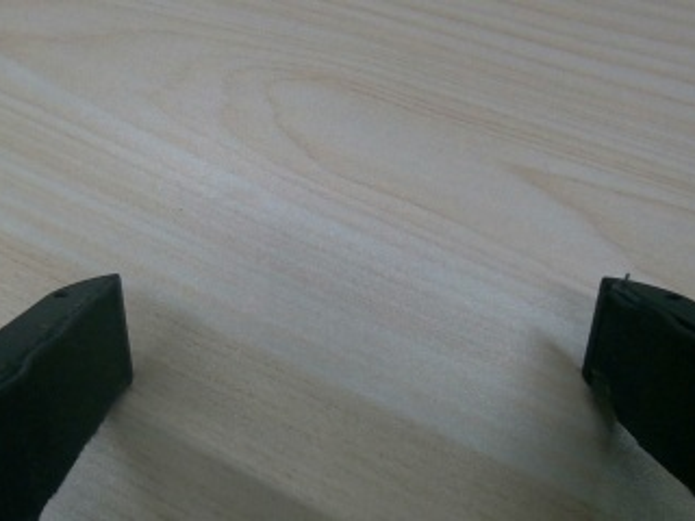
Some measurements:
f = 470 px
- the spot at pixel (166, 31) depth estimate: 6 in
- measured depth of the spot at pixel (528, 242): 5 in
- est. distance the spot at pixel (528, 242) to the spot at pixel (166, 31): 5 in
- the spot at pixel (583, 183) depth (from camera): 5 in
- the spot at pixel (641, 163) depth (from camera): 5 in
